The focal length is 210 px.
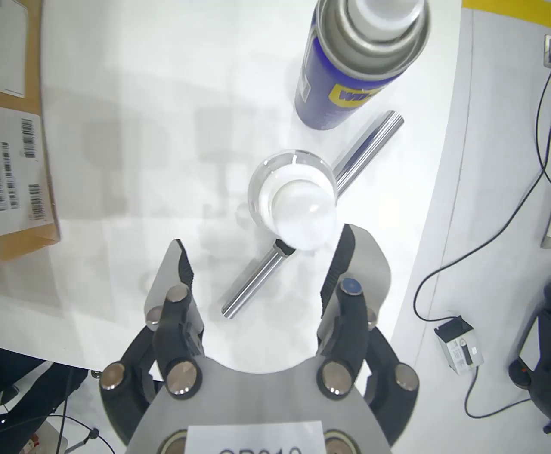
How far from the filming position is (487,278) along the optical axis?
79.7cm

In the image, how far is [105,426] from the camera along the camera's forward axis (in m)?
1.140

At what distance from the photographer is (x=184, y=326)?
71 mm

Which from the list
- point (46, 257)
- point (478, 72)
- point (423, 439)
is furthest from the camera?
point (423, 439)

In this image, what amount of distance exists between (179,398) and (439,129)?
0.233 m

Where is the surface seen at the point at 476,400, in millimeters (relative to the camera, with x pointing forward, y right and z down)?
(957, 1105, 925)

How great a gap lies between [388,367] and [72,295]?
308 mm

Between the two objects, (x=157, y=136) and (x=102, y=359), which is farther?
(x=102, y=359)

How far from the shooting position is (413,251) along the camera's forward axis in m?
0.191

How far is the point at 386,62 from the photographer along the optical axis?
7.1 centimetres

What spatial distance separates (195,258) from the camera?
0.676 ft

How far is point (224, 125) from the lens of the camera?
17.1 cm

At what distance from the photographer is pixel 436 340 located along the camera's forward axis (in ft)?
2.850

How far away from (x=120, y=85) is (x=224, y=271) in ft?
0.615

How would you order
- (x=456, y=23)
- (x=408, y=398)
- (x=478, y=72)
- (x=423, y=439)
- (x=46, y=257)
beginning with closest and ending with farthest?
(x=408, y=398)
(x=456, y=23)
(x=46, y=257)
(x=478, y=72)
(x=423, y=439)

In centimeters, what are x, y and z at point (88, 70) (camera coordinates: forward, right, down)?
(16.2, -15.3, -13.2)

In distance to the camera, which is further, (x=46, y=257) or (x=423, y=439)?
(x=423, y=439)

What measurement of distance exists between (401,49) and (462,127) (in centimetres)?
93.1

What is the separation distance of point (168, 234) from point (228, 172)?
0.084 m

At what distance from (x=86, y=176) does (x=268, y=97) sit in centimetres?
18.2

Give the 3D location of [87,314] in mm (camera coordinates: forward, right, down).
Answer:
(233, -210, 105)

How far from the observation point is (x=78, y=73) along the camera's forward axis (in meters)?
0.163
